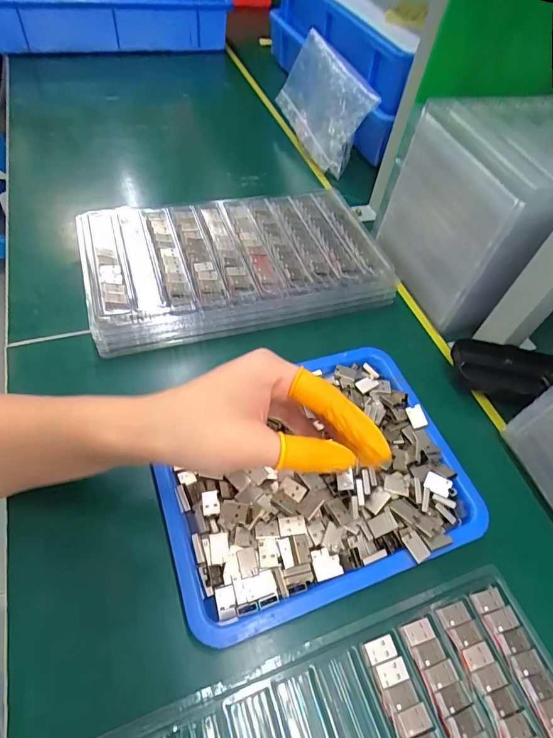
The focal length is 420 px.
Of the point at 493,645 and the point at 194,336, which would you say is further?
the point at 194,336

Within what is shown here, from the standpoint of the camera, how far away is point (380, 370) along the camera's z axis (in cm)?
37.2

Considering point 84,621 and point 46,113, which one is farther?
point 46,113

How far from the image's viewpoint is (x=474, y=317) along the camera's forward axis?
0.42 meters

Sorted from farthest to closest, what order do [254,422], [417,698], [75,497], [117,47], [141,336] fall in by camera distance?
[117,47] → [141,336] → [75,497] → [417,698] → [254,422]

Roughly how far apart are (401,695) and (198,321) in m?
0.30

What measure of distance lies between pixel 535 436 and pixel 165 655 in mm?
310

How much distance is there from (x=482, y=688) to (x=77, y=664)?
244 millimetres

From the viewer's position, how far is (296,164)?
0.66 meters

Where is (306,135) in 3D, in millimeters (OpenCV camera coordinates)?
(43, -336, 609)

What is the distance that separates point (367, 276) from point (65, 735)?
40.1 centimetres

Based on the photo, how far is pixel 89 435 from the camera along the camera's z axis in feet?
0.74

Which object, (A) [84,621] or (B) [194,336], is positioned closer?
(A) [84,621]

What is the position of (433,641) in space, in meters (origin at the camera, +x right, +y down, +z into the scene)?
(0.099, 0.173, 0.269)

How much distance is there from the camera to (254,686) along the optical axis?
0.801 ft

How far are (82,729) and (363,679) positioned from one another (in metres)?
0.16

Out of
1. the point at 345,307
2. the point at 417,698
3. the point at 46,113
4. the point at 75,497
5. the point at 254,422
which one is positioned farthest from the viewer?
the point at 46,113

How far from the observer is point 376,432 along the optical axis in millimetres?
236

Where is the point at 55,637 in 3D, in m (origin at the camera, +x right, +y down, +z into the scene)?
(-0.135, 0.164, 0.259)

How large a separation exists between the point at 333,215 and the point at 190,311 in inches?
8.51

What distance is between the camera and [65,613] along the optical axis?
26.8 cm

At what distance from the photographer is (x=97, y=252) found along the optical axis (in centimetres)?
47.8

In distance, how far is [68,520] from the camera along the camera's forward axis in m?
0.30
